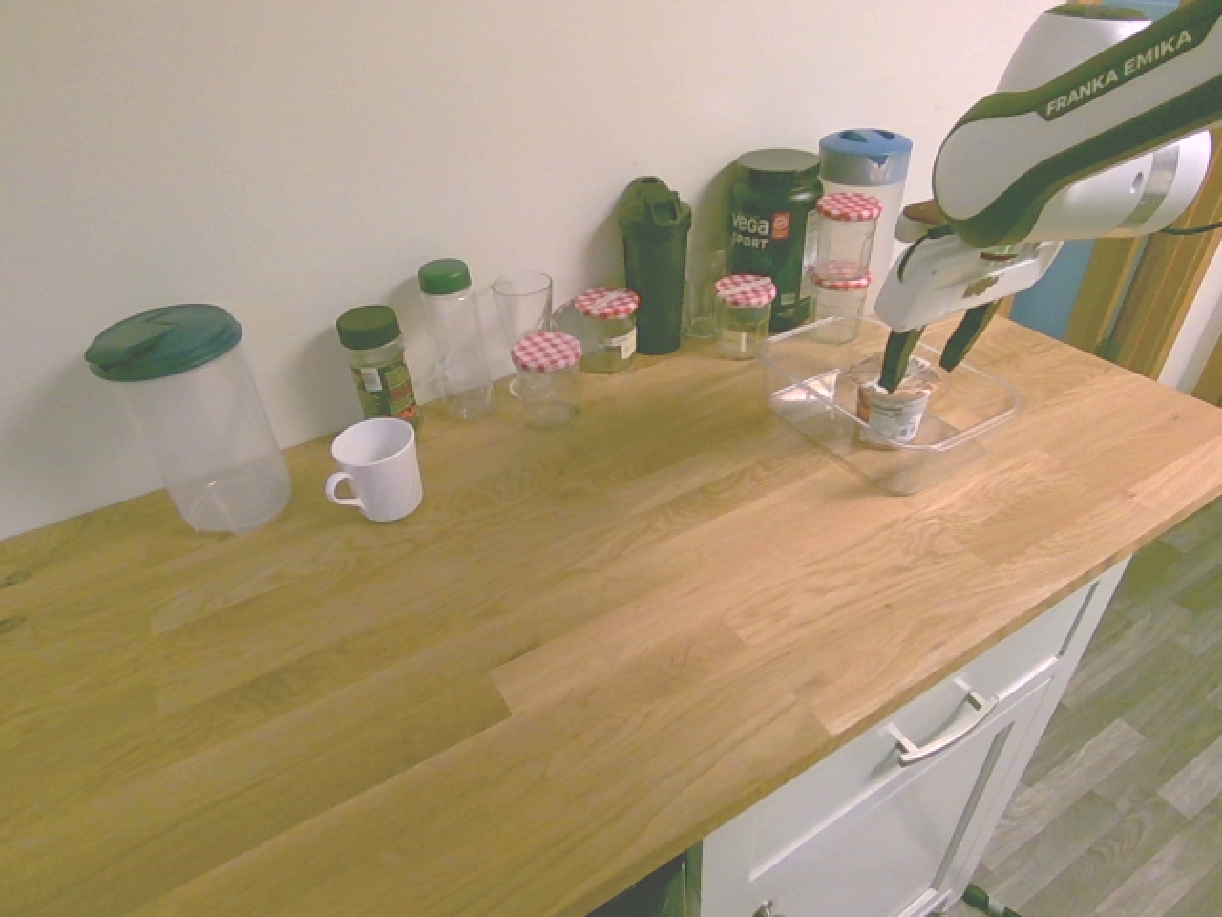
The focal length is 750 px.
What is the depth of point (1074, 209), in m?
0.50
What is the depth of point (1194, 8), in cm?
37.6
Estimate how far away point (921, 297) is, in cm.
65.7
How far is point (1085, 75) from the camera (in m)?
0.43
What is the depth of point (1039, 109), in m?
0.46
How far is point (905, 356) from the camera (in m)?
0.73
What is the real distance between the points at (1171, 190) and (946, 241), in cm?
16.6
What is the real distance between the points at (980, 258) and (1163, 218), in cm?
15.0
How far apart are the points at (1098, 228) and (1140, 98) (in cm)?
13.5
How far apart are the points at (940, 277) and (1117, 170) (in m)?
0.17
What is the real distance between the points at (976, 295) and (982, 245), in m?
0.19
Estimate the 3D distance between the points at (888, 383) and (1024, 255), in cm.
16.6
